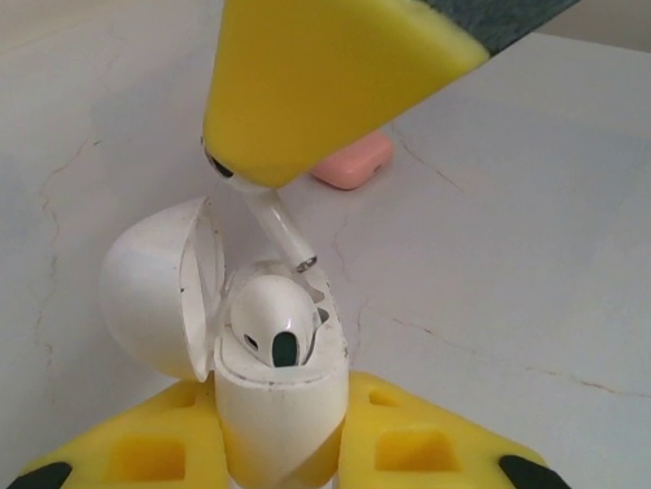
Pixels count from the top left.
From the viewpoint of this photo, the lid is 69 millimeters away.
Side to side, the width of the lid is about 19 millimeters.
